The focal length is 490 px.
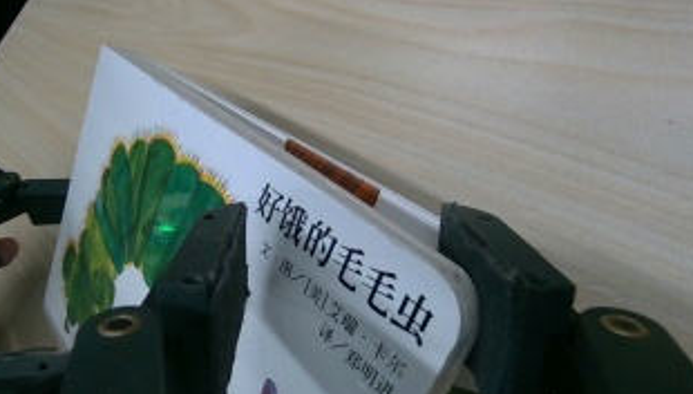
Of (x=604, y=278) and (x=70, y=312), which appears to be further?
(x=70, y=312)

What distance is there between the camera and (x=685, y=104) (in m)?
0.147

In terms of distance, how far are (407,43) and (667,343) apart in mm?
154

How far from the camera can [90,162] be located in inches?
7.87

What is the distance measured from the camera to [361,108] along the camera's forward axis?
0.648ft

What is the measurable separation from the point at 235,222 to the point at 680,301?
114mm

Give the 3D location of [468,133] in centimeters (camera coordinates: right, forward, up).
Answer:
(4.1, 17.3, 2.2)

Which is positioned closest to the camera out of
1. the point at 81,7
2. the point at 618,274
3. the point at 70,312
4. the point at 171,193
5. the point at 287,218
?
the point at 287,218

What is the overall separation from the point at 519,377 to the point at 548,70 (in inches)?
4.81

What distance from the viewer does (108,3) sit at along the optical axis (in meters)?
0.329

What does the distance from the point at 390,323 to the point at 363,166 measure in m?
0.104

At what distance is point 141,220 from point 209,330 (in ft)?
0.373

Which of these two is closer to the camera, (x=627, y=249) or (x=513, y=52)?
(x=627, y=249)

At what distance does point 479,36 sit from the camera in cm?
18.5

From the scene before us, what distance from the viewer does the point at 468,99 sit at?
177 millimetres

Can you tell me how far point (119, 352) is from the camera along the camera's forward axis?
2.30 inches

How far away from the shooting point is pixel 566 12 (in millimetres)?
173

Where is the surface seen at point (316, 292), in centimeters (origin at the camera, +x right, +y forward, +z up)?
(-0.6, 9.9, -2.0)

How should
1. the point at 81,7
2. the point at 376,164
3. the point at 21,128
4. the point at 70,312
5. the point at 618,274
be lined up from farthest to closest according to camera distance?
the point at 81,7
the point at 21,128
the point at 70,312
the point at 376,164
the point at 618,274

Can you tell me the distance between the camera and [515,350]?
7.5 cm

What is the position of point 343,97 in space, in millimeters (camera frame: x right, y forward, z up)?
(-2, 203, 41)

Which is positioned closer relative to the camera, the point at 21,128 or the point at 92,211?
the point at 92,211
